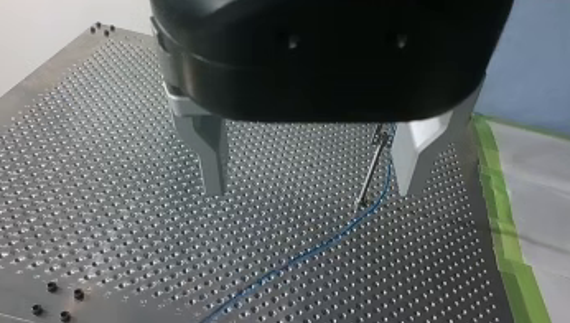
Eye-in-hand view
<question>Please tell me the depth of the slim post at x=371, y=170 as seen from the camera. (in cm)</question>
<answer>Approx. 72.3 centimeters</answer>
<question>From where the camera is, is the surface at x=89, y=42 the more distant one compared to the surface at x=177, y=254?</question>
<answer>Yes</answer>
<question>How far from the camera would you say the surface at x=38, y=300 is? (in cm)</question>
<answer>Approx. 51.8 centimeters</answer>
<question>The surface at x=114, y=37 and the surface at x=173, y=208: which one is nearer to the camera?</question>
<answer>The surface at x=173, y=208</answer>
